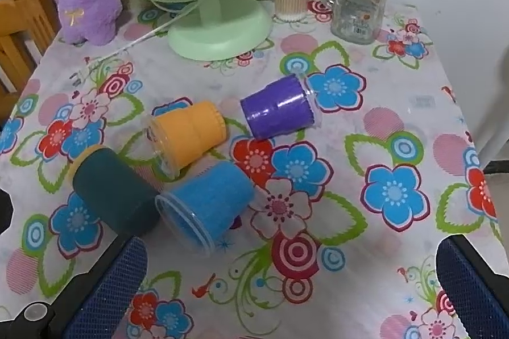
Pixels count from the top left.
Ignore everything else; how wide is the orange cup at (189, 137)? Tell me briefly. Probably around 6.0 cm.
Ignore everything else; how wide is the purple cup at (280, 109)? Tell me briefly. Probably around 7.3 cm.
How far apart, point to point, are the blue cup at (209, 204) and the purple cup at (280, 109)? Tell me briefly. Roughly 13.7 cm in a straight line.
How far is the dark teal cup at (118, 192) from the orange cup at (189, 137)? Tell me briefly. Roughly 9.7 cm in a straight line.
